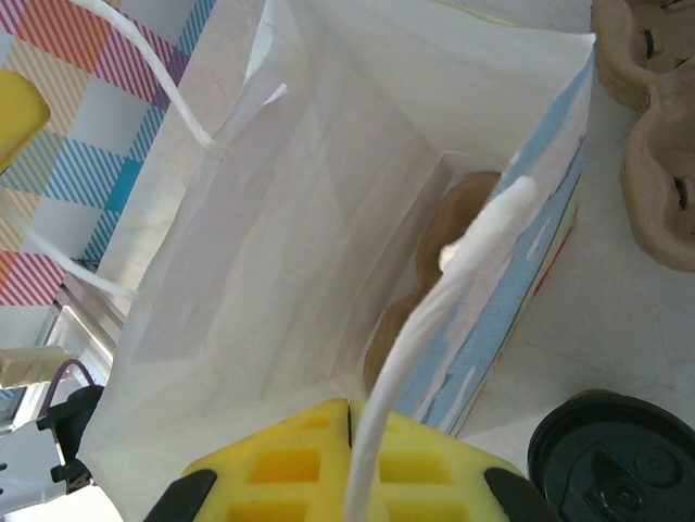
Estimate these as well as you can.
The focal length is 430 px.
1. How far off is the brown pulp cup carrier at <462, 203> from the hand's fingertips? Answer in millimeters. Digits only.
286
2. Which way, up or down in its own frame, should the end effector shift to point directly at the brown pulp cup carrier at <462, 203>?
down
